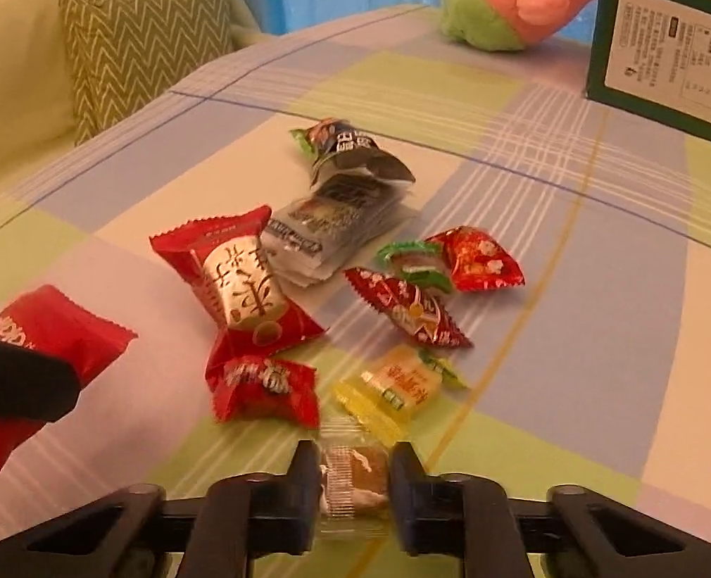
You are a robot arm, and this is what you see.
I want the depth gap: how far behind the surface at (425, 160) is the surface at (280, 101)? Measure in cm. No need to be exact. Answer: About 8 centimeters further away.
